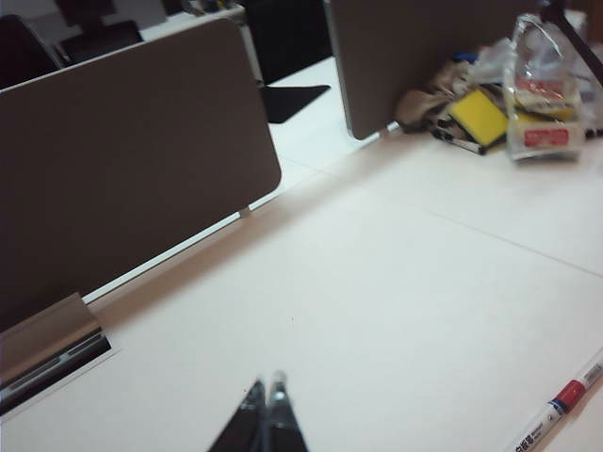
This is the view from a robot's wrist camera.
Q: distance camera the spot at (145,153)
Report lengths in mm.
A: Roughly 665 millimetres.
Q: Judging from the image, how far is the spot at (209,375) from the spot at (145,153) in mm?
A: Roughly 350 millimetres.
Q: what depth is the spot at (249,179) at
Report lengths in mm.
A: Roughly 810 millimetres.
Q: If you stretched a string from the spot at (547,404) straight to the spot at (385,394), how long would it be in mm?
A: Roughly 154 millimetres.
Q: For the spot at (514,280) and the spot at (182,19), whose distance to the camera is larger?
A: The spot at (182,19).
